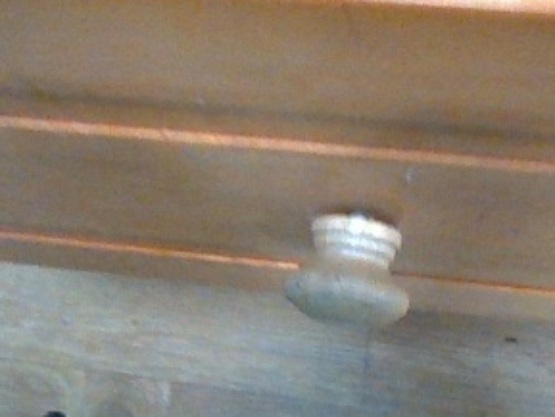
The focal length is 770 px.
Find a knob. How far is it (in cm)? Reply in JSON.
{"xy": [344, 285], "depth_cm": 13.8}
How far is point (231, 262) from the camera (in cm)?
19.0
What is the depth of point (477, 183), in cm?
12.6
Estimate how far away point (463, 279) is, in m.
0.177
